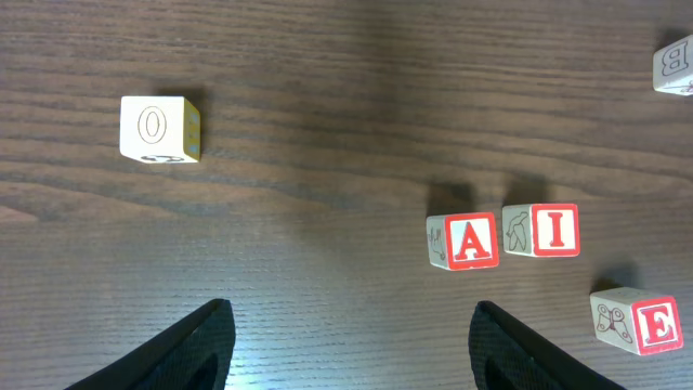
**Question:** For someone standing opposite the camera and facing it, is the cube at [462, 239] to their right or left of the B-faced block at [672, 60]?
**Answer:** right

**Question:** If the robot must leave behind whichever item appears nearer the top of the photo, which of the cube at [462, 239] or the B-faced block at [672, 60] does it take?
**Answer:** the cube

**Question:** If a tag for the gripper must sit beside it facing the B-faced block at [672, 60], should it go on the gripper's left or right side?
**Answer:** right

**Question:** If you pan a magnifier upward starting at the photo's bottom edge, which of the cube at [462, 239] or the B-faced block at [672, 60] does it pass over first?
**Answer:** the cube

